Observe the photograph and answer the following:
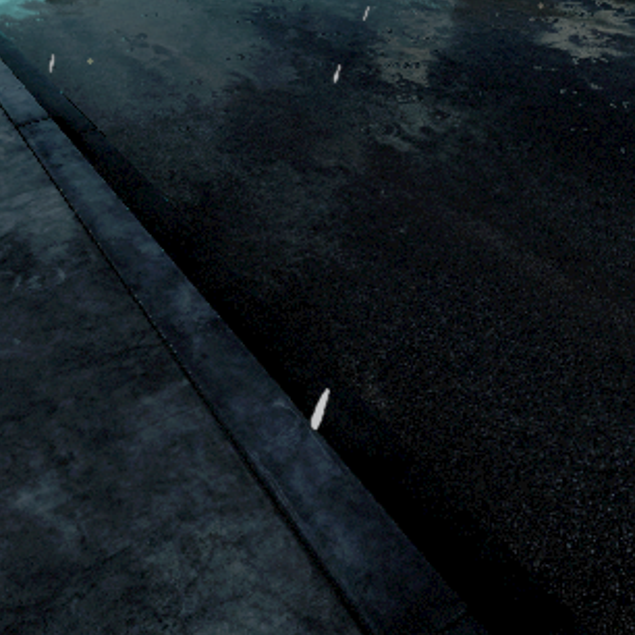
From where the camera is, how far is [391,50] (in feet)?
24.2

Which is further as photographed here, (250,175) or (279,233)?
(250,175)

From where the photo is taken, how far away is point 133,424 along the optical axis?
2.89 meters

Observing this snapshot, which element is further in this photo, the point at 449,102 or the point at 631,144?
the point at 449,102

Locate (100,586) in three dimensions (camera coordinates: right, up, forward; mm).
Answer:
(-773, -934, 2339)

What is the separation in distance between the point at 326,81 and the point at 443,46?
5.14ft

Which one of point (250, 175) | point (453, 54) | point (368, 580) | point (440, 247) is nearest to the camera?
point (368, 580)

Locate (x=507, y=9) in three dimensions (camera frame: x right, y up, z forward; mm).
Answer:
(2275, 3835, 8415)

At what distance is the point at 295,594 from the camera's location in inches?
93.5

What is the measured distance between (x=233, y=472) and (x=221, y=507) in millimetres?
166

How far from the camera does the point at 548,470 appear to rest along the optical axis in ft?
10.3

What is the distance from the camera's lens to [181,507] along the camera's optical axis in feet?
8.51

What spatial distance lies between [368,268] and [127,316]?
1565 mm

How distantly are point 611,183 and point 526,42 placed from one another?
10.3ft

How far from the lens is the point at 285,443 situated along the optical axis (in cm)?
282

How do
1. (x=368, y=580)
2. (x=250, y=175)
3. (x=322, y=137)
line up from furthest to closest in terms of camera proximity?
1. (x=322, y=137)
2. (x=250, y=175)
3. (x=368, y=580)

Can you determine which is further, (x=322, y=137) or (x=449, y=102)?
(x=449, y=102)

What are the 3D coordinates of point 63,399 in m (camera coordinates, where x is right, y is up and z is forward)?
(-1.19, -0.38, 2.98)

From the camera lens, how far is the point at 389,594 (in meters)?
2.37

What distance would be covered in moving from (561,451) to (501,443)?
0.24 m

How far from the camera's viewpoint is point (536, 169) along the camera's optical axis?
5.22 m

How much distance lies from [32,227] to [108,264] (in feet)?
2.53

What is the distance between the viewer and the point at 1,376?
10.1ft
